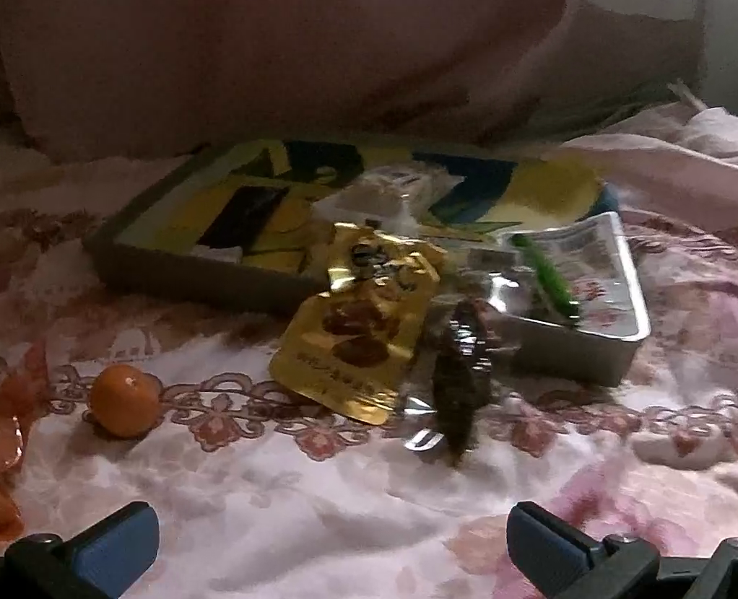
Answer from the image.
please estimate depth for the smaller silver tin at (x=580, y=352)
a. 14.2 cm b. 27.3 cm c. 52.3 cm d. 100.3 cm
b
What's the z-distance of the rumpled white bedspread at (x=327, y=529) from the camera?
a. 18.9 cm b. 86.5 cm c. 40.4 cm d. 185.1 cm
a
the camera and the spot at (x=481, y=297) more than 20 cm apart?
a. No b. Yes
b
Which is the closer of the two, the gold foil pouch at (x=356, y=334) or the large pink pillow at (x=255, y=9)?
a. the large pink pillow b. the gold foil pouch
b
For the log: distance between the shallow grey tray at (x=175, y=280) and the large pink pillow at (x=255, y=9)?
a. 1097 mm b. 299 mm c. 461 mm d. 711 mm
c
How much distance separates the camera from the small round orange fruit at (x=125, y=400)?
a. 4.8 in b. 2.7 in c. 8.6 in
c
